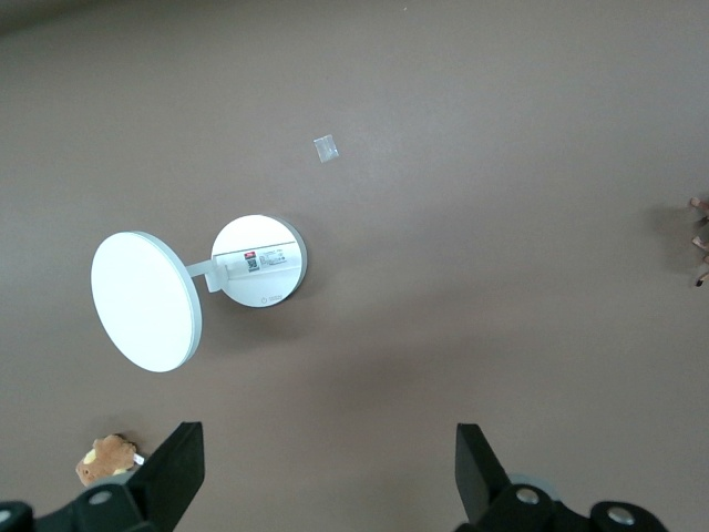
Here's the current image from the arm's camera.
For pixel column 238, row 201 versus pixel column 472, row 483, the deeper object is pixel column 238, row 201.
In the real scene, pixel column 472, row 483 and pixel column 692, row 326 are separated by 581 mm, point to point.
Looking through the camera, pixel column 44, row 427 is about 628 mm away.
